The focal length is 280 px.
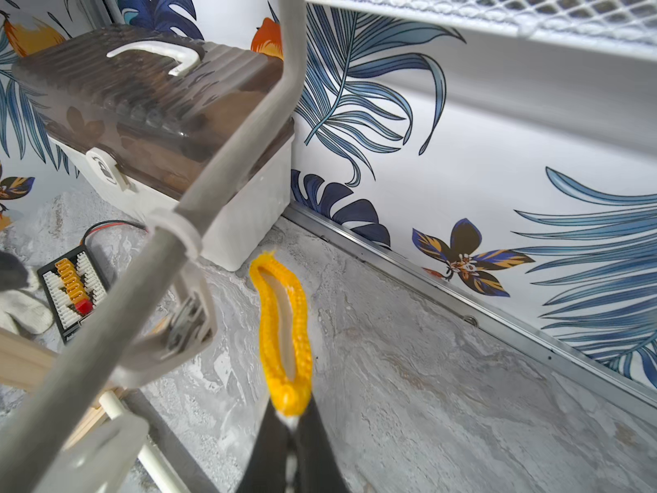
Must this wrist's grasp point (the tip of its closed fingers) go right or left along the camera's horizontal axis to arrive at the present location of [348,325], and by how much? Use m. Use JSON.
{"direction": "right", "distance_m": 0.034}

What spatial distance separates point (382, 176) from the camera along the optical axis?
38.0 centimetres

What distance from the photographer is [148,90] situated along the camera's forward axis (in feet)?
0.87

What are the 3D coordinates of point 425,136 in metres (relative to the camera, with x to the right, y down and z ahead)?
(0.104, -0.113, 0.318)

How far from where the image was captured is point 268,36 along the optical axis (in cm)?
33.7

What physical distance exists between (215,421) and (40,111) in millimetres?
430

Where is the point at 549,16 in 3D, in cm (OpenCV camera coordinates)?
(8.3, -8.1, 11.5)

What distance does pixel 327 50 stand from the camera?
315 mm

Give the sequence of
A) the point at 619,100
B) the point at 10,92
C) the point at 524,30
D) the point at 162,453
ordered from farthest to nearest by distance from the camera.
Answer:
the point at 10,92
the point at 162,453
the point at 619,100
the point at 524,30

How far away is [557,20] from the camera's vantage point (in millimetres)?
114

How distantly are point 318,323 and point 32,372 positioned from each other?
27.4 centimetres

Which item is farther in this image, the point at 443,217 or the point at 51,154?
the point at 51,154

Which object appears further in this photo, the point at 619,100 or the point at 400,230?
the point at 400,230

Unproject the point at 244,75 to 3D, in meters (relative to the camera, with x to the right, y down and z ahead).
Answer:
(-0.089, -0.169, 0.280)

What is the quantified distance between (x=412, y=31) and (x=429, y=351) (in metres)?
0.32

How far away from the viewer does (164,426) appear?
0.28 m

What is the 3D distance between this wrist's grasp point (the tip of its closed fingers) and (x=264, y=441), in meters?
0.03

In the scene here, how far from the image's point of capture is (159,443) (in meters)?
0.27

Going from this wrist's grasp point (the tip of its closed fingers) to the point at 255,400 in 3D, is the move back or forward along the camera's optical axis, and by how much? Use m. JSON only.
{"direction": "forward", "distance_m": 0.206}

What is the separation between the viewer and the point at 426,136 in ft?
1.04

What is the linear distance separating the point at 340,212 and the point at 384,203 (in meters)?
0.09

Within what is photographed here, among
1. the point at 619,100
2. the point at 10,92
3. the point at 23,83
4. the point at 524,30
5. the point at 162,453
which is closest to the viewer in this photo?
the point at 524,30

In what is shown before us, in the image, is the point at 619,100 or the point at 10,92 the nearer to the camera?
the point at 619,100

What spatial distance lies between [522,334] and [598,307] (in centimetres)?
7.6

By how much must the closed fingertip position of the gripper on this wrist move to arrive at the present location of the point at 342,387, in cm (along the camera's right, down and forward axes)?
(2.5, 9.9, 22.3)

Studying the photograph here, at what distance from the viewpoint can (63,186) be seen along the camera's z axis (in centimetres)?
50.8

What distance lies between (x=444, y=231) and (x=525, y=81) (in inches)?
6.72
